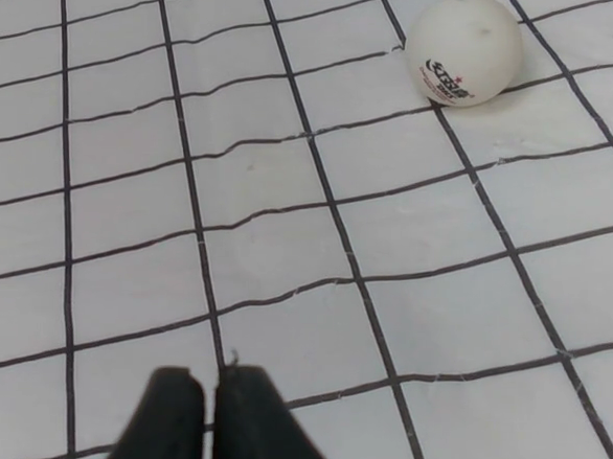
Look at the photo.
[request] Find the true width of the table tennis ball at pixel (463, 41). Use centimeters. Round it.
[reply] 4
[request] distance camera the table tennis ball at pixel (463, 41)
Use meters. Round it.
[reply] 0.32
